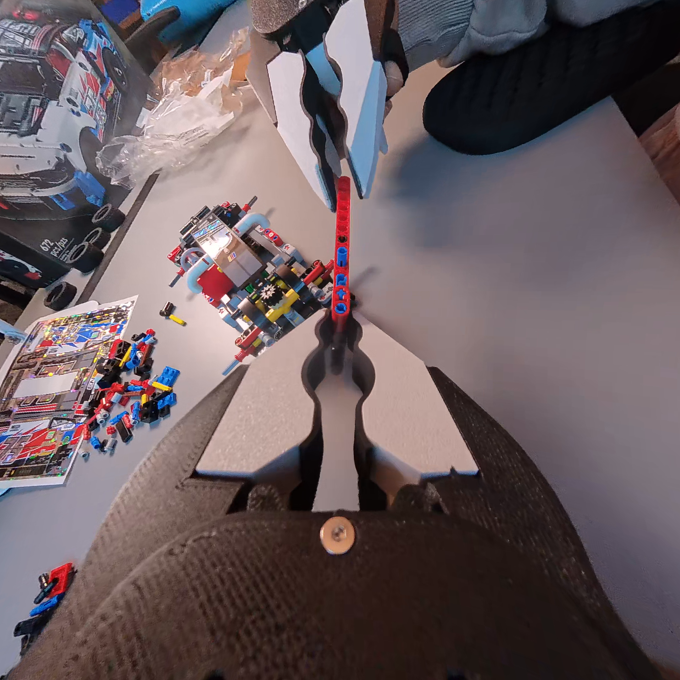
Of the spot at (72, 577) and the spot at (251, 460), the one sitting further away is the spot at (72, 577).
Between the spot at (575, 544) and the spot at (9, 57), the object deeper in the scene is the spot at (9, 57).
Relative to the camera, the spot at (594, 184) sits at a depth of 7.4 inches.
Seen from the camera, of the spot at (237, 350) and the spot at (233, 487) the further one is the spot at (237, 350).
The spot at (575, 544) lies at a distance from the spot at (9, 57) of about 27.9 inches.
